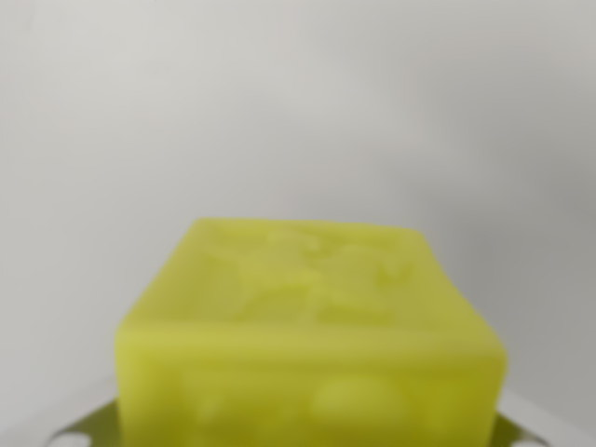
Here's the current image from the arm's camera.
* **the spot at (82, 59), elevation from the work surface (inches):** 0.0
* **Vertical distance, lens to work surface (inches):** 11.3
